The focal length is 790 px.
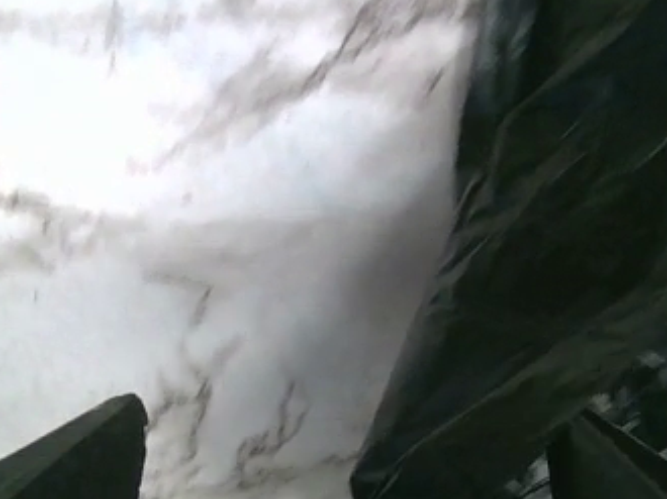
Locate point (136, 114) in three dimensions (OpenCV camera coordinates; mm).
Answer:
(-51, -35, 213)

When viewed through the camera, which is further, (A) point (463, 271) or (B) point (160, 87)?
(B) point (160, 87)

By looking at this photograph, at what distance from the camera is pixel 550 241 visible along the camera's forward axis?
0.565 ft

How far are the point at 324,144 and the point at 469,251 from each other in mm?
62

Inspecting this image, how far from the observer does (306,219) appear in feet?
0.72

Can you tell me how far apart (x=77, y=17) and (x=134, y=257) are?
62 millimetres

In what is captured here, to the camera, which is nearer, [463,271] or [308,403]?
[463,271]

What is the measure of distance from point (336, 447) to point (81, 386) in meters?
0.07

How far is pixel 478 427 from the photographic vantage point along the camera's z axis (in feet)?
0.50

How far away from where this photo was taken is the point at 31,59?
0.21 metres

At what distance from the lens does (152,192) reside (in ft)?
0.71

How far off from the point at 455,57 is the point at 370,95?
0.03 meters

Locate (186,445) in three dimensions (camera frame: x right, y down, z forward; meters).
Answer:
(-0.042, 0.056, 0.225)

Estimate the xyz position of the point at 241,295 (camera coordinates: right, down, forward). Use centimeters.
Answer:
(-2.5, 1.3, 22.1)

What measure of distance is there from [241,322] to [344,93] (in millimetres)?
68

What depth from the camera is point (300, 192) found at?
0.22m

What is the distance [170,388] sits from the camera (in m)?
0.22

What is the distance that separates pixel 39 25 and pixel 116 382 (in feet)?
0.31

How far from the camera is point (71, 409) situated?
22.1 centimetres

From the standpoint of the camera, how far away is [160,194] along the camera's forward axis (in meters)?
0.22
